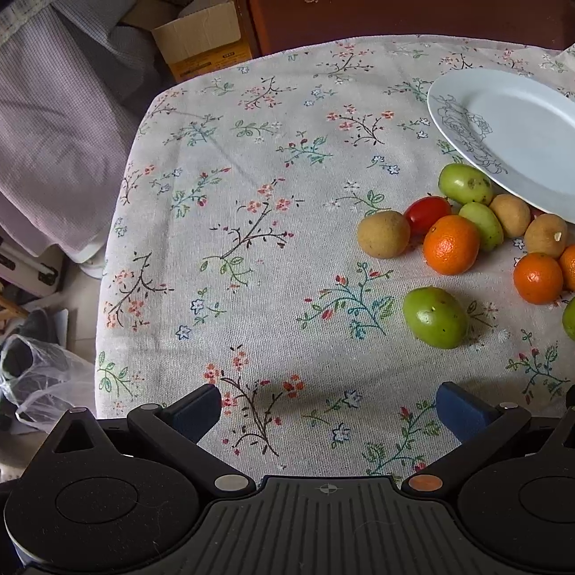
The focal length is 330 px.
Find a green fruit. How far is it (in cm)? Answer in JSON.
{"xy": [433, 313], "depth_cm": 15.1}
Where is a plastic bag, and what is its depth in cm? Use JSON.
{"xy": [61, 373], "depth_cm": 39.5}
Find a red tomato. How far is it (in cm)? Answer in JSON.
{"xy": [426, 211], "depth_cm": 18.1}
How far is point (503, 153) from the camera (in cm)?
20.8
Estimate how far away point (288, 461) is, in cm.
15.1
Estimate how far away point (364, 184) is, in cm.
21.3
